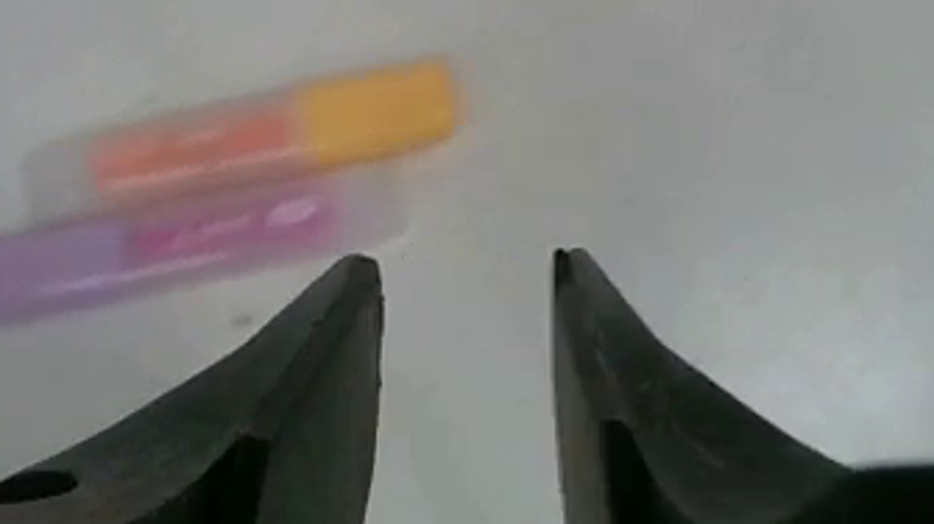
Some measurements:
Given that the orange highlighter seen at [397, 110] won't move, must the marker seen at [62, 266] go left or right to reach it?
right
Moving 20 centimeters along the pointing direction, do the gripper's fingertips undershoot the orange highlighter seen at [397, 110]? (yes/no)
no
In this photo, which way must the marker seen at [62, 266] travel vertically to reach the orange highlighter seen at [397, 110]: up or down?
up
